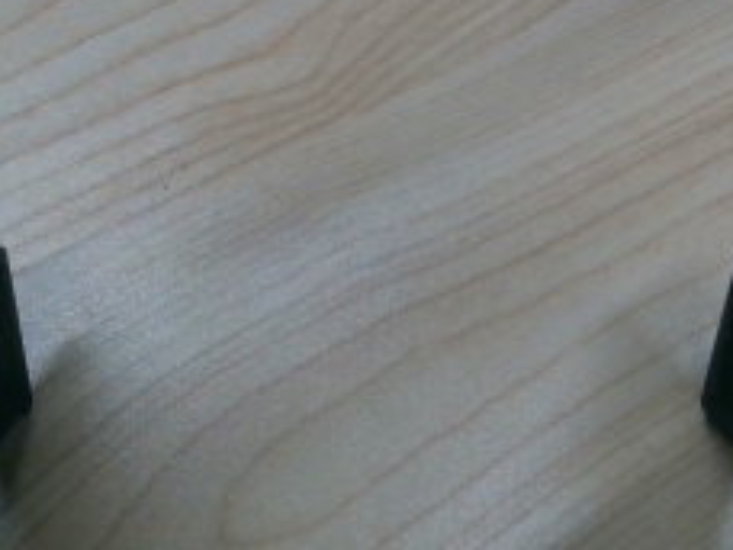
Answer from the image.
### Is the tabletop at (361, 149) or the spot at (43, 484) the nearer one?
The spot at (43, 484).

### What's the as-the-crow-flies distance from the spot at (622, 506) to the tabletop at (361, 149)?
Roughly 6.7 centimeters.

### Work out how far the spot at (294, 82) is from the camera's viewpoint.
Roughly 12.0 centimeters.

